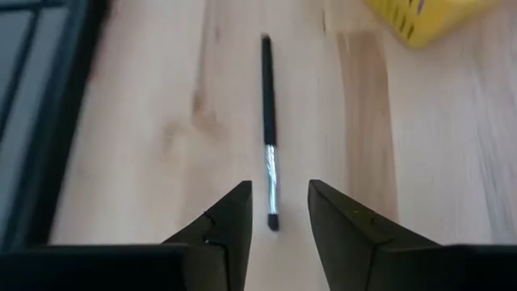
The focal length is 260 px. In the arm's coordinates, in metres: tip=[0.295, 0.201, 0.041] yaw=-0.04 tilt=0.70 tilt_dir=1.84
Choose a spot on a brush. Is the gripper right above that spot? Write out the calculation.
Brush: at (268, 105)
Going straight down, the gripper lands at: (299, 205)
Gap right in the picture ≈ -0.016 m
Gap up in the picture ≈ 0.063 m
Picture right, in the arm's axes = (cos(yaw), sin(yaw)) = (cos(-0.04), sin(-0.04)) = (0.999, -0.040)
Picture up, in the arm's axes = (-sin(yaw), cos(yaw)) = (0.040, 0.999)
Move = gap right * picture right + gap up * picture up = -0.016 * (0.999, -0.040) + 0.063 * (0.040, 0.999) = (-0.013, 0.064) m
Target = tip + move = (0.295, 0.201) + (-0.013, 0.064) = (0.282, 0.265) m
Length of the move = sqrt((-0.013)^2 + 0.064^2) = 0.065 m
Lined up (within 0.02 m)? 0.065 >= 0.02, so no
